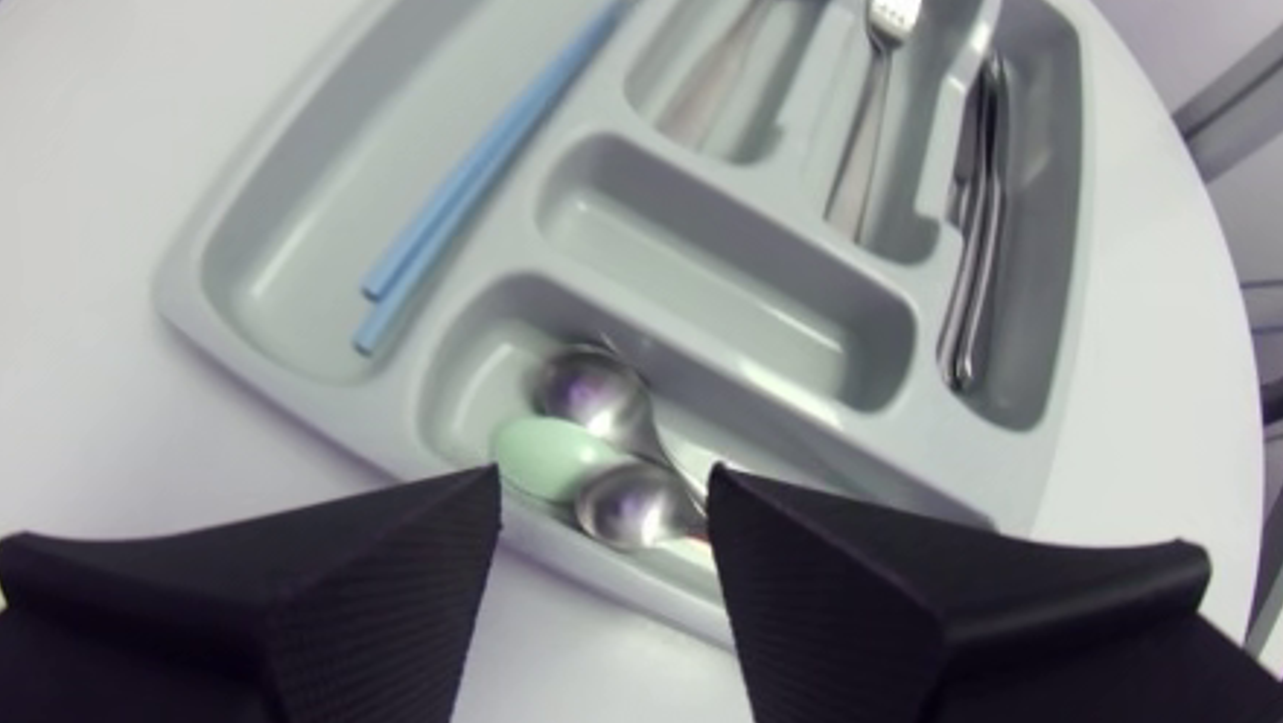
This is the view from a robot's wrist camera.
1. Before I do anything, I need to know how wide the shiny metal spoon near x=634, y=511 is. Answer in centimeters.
3.3
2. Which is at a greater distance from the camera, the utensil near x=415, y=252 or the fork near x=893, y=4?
fork
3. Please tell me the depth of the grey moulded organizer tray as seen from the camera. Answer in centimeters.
22.2
